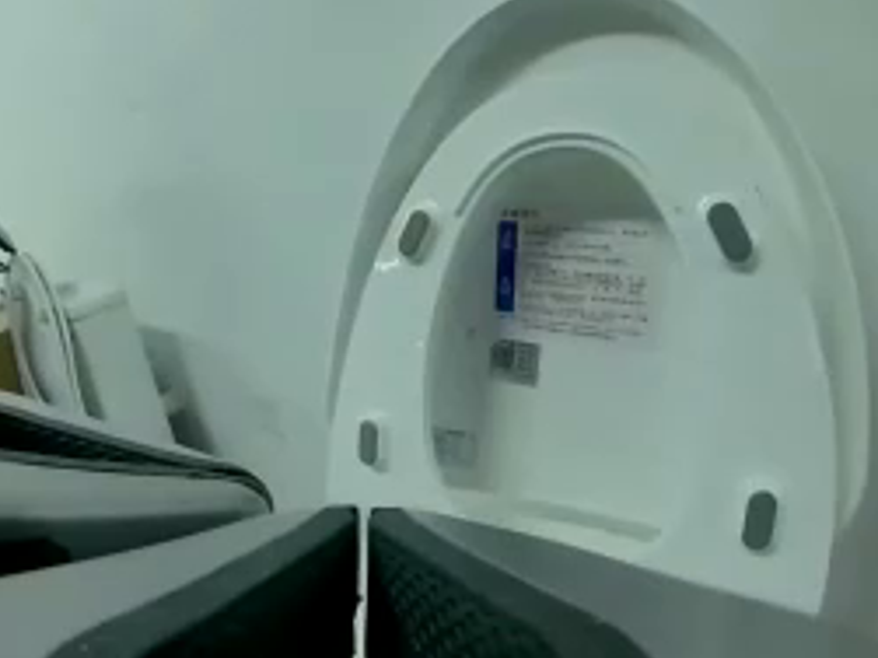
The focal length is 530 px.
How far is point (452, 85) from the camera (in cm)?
44.8
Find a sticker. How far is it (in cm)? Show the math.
Position in the image: (585, 278)
Edges: (516, 275), (656, 283)
Apparent span = √((656 - 516)² + (283 - 275)²) = 140 px
True span ≈ 11.5 cm
Depth = focal length × true span / apparent span = 530 × 11.5 / 140 = 43.5 cm
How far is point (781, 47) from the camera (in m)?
0.339
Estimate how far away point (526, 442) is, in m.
0.456
